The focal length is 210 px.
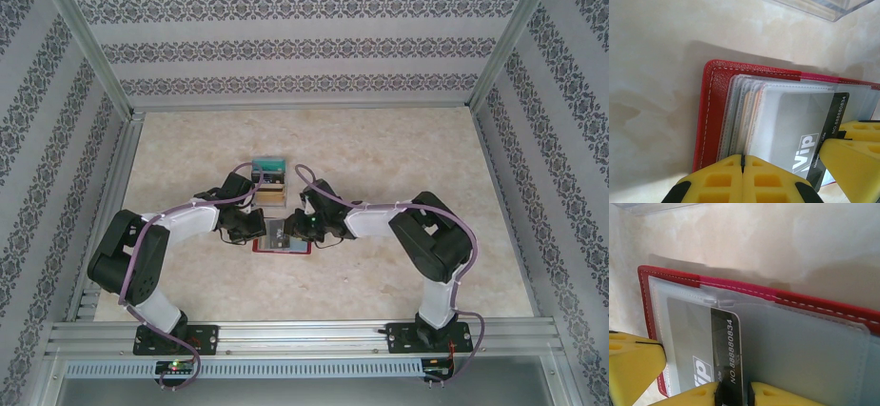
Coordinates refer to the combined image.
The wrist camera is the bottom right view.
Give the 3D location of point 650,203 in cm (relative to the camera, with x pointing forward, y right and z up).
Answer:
(12.5, -5.7, 6.1)

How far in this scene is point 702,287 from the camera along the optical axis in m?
0.10

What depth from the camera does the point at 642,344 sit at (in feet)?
0.40

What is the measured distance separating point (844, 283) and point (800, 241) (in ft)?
0.07

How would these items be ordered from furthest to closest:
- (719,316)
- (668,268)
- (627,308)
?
(627,308), (668,268), (719,316)

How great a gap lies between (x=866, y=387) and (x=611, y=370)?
0.11 meters

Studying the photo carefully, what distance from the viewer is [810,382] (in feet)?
0.24

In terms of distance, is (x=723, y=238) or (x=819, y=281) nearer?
(x=819, y=281)

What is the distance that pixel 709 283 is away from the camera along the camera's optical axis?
0.10 metres

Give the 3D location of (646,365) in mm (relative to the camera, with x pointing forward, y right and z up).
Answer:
(115, -57, -35)

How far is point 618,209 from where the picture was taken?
0.16 m

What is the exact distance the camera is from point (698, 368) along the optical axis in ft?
0.35

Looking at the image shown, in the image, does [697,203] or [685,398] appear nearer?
[685,398]

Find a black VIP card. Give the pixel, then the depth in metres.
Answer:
(726, 338), 0.086 metres

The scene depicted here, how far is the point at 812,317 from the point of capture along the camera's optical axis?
69 millimetres

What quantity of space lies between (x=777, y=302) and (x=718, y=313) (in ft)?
0.08

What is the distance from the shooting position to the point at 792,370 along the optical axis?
0.08 meters

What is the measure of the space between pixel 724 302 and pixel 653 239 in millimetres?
81
